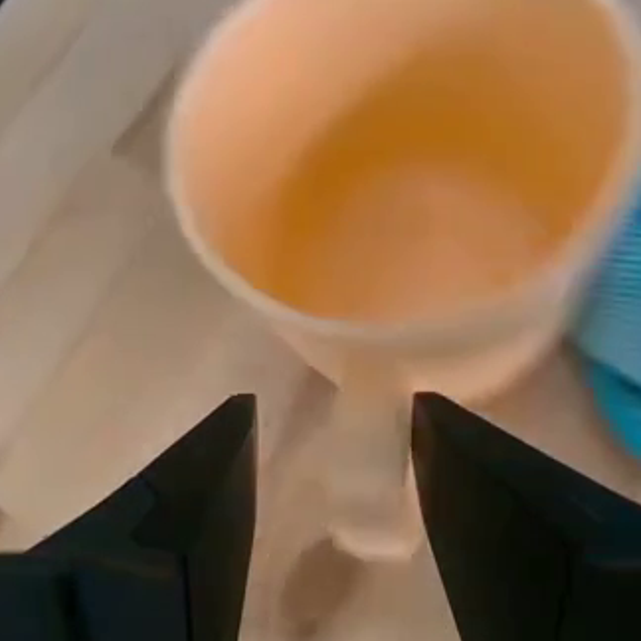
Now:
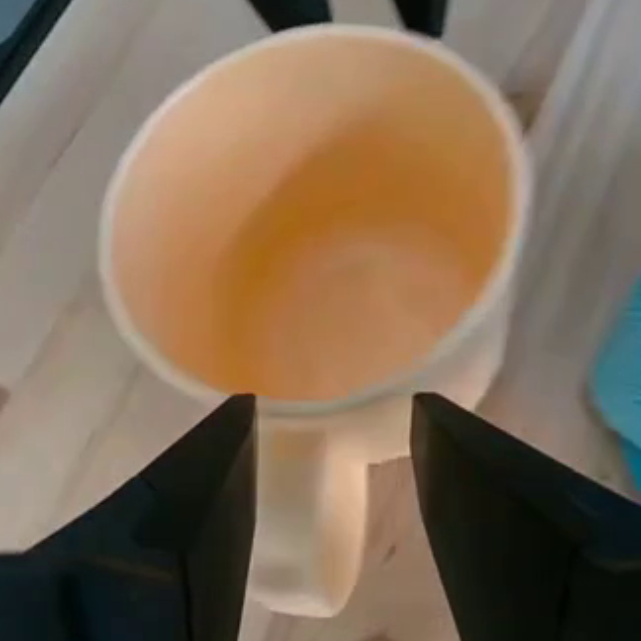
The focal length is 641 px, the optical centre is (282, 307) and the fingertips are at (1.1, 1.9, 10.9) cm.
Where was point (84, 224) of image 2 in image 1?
[75, 135]
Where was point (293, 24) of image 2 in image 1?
out of view
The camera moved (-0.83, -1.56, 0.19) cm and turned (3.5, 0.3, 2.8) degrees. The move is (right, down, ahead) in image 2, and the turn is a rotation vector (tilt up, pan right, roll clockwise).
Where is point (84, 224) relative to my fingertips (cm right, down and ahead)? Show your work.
Same point in image 1: (75, 135)
Lens distortion: small
Corrected for the turn = (75, 135) rotated by (-3.5, -0.3, -2.8) degrees = (67, 186)
Shift in y = 186 - 224 = -38 px
Pixels from centre = 186 - 307 = -121 px
Depth = (focal length · move down - pixels from centre · move ahead) / shift = (641 · (-1.56) - (-121) · 0.19) / (-38) = (-999.96 - (-22.99)) / (-38) = -976.97 / (-38) = 25.7 cm
Right of the camera = (x - centre x) · depth / focal length = (84 - 282) · 25.7 / 641 = -7.9 cm
Down from the camera = (y - centre y) · depth / focal length = (224 - 307) · 25.7 / 641 = -3.3 cm
Offset = (right, down, depth) - fingertips = (-7.9, -3.3, 25.7) - (1.1, 1.9, 10.9) = (-9.0, -5.2, 14.8) cm
Would closing now pinch that exact spot? no
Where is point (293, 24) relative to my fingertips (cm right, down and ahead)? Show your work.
Same point in image 1: out of view, so can't triangulate
Depth by eye ≈ 13.3 cm
Right of the camera = (x - centre x) · depth / focal length = (293 - 282) · 13.3 / 641 = 0.2 cm
Down from the camera = (y - centre y) · depth / focal length = (24 - 307) · 13.3 / 641 = -5.9 cm
Offset = (right, down, depth) - fingertips = (0.2, -5.9, 13.3) - (1.1, 1.9, 10.9) = (-0.9, -7.8, 2.4) cm
Would closing now pinch that exact spot? no
